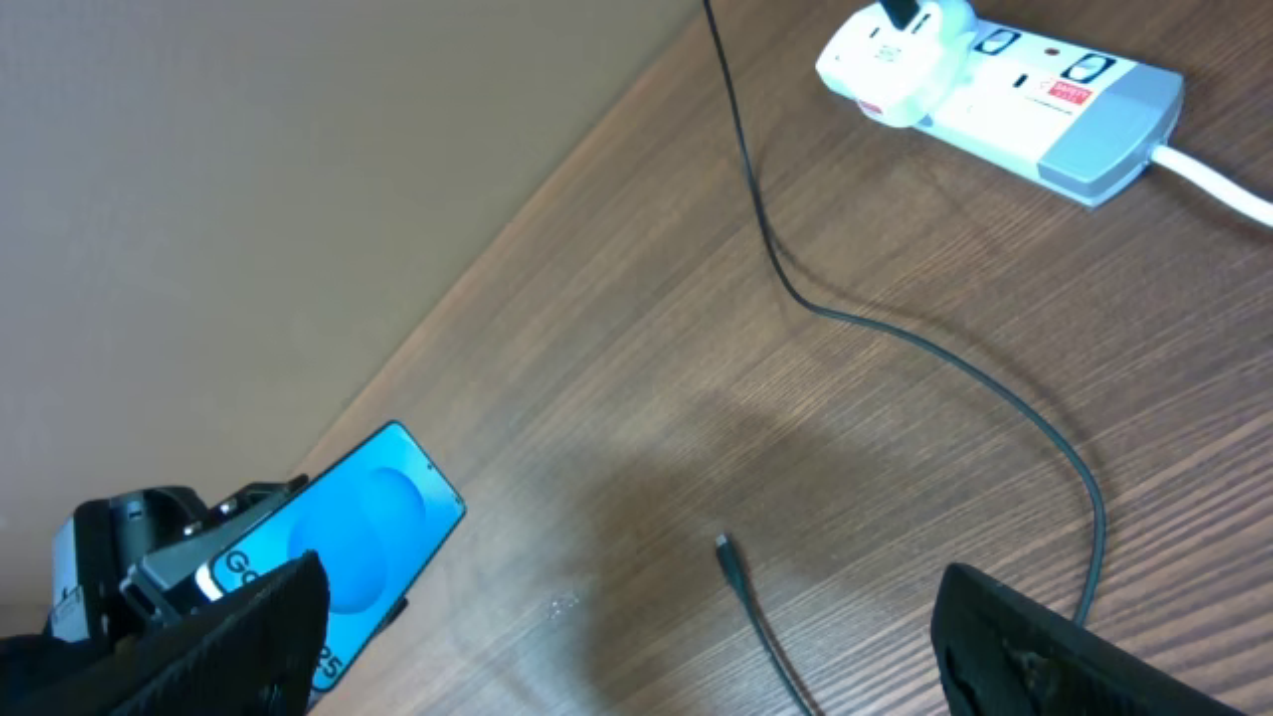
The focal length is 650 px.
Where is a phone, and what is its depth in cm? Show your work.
Location: (372, 516)
Edge pixels: (290, 498), (400, 595)
Apparent span = √((400 - 290)² + (595 - 498)²) = 147 px
Physical span ≈ 6.8 cm
Depth = focal length × physical span / apparent span = 650 × 6.8 / 147 = 30.1 cm
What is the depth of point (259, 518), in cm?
29.0
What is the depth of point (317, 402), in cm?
77.7
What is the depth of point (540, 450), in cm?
53.5
